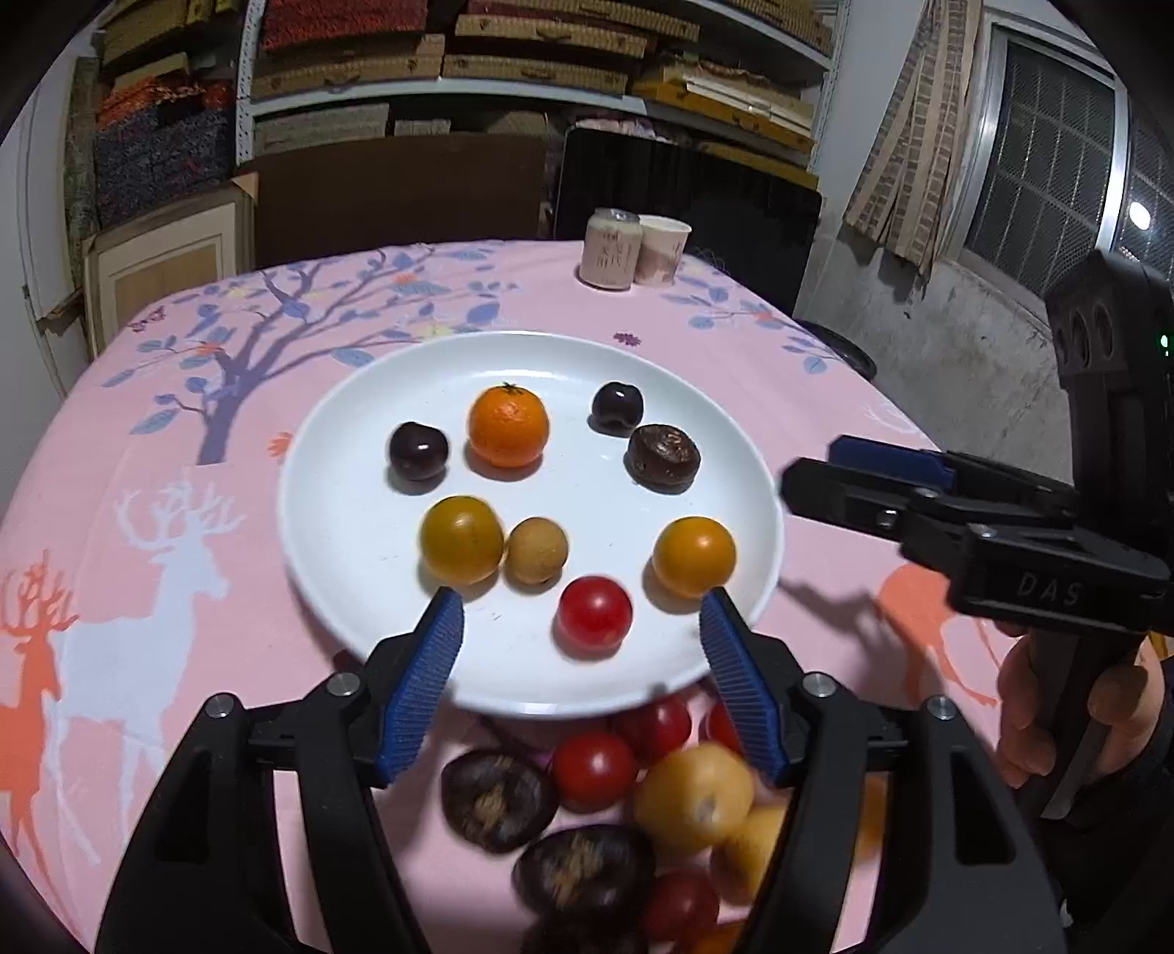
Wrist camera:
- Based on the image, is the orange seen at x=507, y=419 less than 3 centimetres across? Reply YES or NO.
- NO.
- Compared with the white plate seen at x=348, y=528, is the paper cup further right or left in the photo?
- Right.
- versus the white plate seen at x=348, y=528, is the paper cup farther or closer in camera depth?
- Farther.
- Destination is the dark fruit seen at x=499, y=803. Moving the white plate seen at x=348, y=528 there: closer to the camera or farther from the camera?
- Closer.
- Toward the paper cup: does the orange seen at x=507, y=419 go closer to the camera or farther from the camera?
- Farther.
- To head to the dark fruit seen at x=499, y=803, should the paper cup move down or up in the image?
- Down.
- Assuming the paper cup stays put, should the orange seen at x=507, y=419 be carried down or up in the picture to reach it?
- Up.
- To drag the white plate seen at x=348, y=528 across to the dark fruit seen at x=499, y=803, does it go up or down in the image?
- Down.
